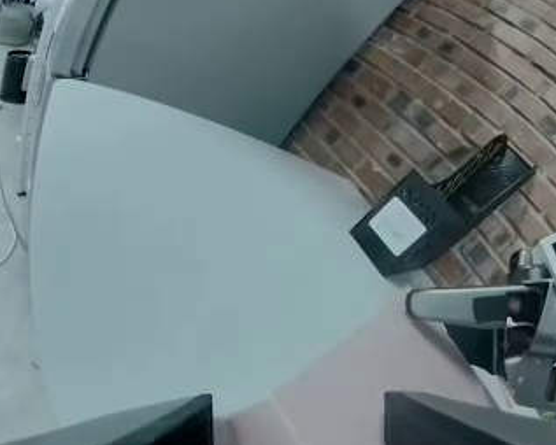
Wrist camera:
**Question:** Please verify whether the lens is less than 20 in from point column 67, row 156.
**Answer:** Yep.

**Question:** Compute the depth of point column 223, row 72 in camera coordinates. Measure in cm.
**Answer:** It's about 49.7 cm away.

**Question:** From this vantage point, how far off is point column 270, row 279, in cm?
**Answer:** About 20.2 cm from the camera.

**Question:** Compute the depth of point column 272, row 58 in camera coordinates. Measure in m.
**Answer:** The camera is 0.522 m from point column 272, row 58.

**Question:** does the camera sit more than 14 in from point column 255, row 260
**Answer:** Nope.

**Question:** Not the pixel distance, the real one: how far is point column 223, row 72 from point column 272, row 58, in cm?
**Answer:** Around 10.7 cm, point to point.

